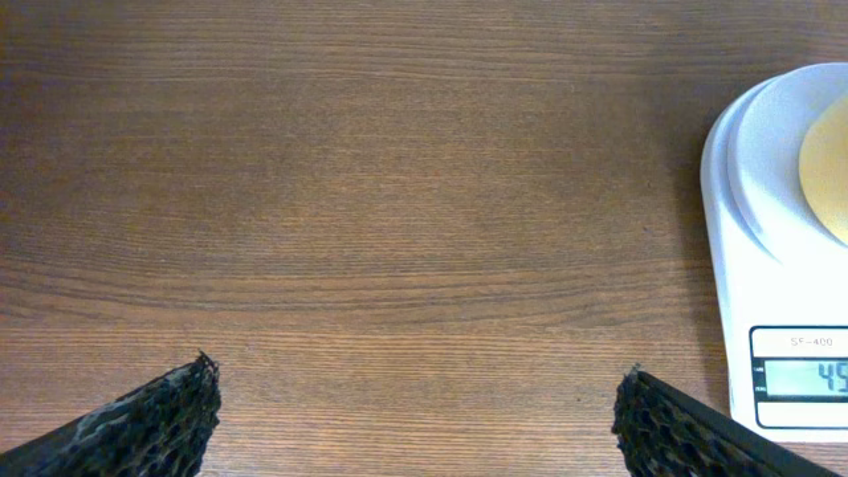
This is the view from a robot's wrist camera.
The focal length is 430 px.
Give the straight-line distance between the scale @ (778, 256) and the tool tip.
The fingertips are 0.250 metres from the scale @ (778, 256).
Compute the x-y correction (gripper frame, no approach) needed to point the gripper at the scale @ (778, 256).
To line the gripper up with the scale @ (778, 256) in its own frame, it should move 0.201 metres to the right and 0.043 metres down.
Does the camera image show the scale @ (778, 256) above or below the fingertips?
The scale @ (778, 256) appears above the fingertips in the camera image.
